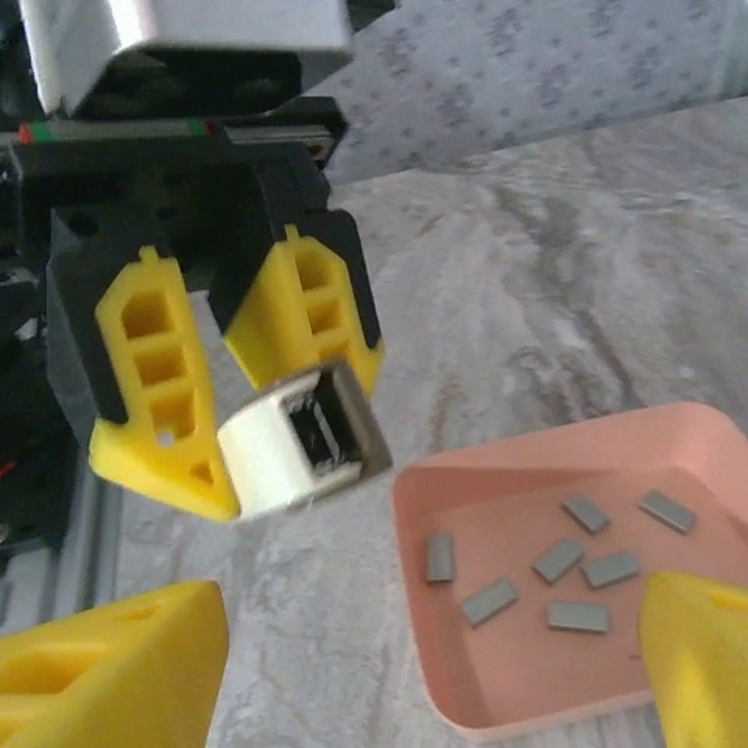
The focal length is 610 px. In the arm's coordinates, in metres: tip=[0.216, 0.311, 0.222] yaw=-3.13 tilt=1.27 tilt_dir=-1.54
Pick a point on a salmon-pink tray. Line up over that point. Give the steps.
Salmon-pink tray: at (736, 444)
Spot straight below the gripper: below the picture
Error right in the picture ≈ 0.146 m
Error up in the picture ≈ 0.157 m
Picture right, in the arm's axes = (cos(yaw), sin(yaw)) = (cos(-3.13), sin(-3.13)) = (-1.000, -0.012)
Picture up, in the arm's axes = (-sin(yaw), cos(yaw)) = (0.012, -1.000)
Move = error right × picture right + error up × picture up = 0.146 × (-1.000, -0.012) + 0.157 × (0.012, -1.000) = (-0.144, -0.159) m
Goal = tip + move = (0.216, 0.311) + (-0.144, -0.159) = (0.072, 0.152) m
Distance to move = √((-0.144)² + (-0.159)²) = 0.215 m
Lined up before moving (within 0.02 m)? 0.215 ≥ 0.02, so no
